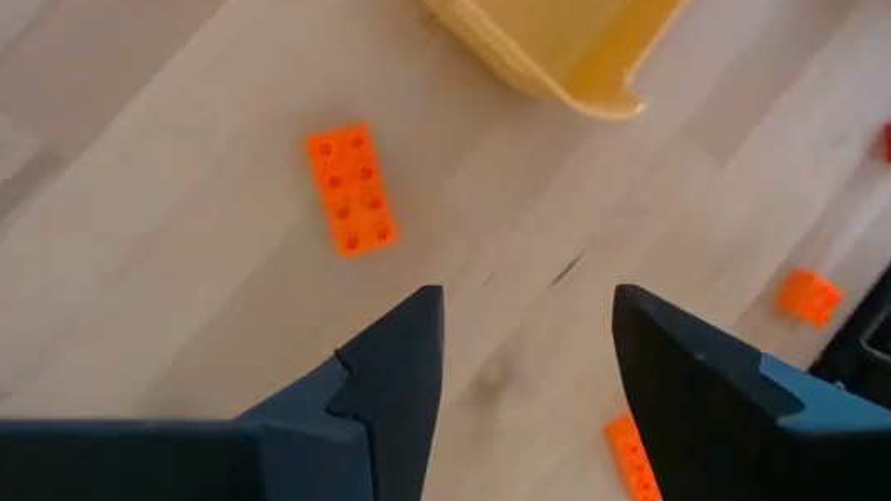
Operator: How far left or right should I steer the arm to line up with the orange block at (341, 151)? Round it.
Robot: left by 8 cm
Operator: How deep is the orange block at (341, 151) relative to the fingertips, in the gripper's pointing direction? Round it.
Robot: 17 cm
